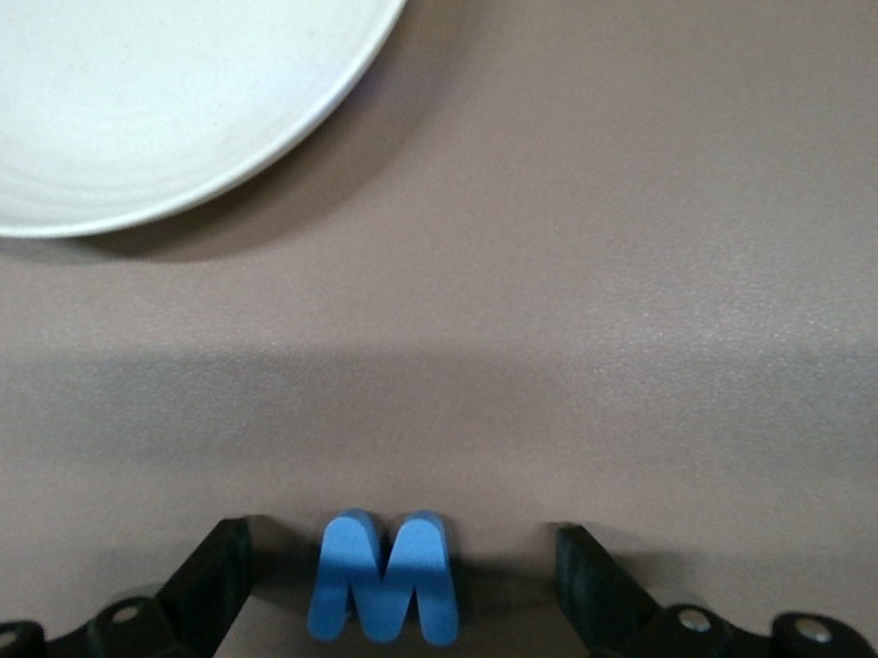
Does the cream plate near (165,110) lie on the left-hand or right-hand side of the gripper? Left.
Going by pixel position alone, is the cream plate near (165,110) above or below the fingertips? Above.
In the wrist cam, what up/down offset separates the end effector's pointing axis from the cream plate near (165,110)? 4.9 inches up.
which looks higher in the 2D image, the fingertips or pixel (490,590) The fingertips.
